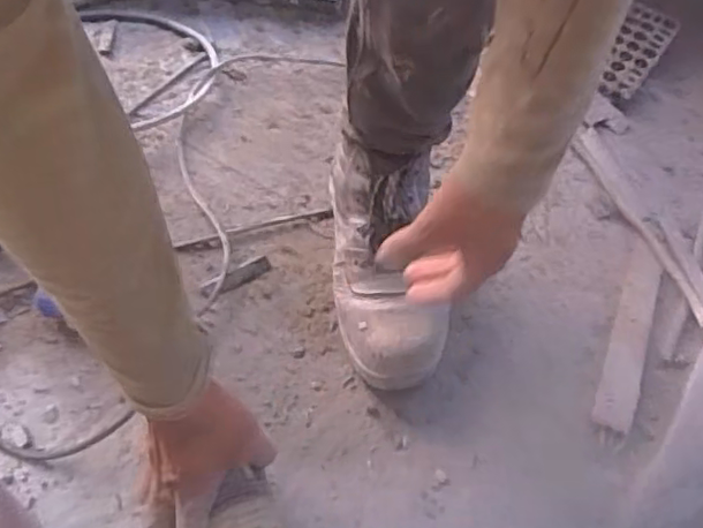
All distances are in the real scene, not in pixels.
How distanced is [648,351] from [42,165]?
1.907ft

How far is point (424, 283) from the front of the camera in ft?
1.857

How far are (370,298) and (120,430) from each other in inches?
10.10

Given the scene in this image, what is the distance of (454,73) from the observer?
0.560 metres

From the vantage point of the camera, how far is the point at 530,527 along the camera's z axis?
0.589 meters

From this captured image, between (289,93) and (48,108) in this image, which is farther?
(289,93)

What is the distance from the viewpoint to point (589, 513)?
593 mm

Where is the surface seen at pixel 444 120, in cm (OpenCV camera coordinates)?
(8.2, -12.7, 61.8)

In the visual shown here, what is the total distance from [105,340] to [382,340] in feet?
0.899

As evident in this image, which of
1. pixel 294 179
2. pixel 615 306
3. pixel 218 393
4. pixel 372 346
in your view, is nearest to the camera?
pixel 218 393

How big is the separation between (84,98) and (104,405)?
39.2 cm

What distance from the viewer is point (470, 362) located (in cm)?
68.3

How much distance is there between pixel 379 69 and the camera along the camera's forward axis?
1.852ft

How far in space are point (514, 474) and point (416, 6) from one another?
399 mm

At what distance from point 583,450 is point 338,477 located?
0.730ft

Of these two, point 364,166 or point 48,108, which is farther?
point 364,166

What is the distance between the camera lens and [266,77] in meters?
0.921

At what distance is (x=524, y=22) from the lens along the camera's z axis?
0.389 meters

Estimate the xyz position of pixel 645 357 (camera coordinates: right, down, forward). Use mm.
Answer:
(287, 92, 681)

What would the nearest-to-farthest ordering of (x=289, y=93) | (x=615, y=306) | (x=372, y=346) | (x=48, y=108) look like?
(x=48, y=108), (x=372, y=346), (x=615, y=306), (x=289, y=93)

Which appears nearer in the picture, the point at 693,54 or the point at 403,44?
the point at 403,44

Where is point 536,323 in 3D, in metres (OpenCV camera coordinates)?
(0.189, 0.061, 0.713)

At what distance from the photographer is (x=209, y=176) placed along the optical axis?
0.817 m
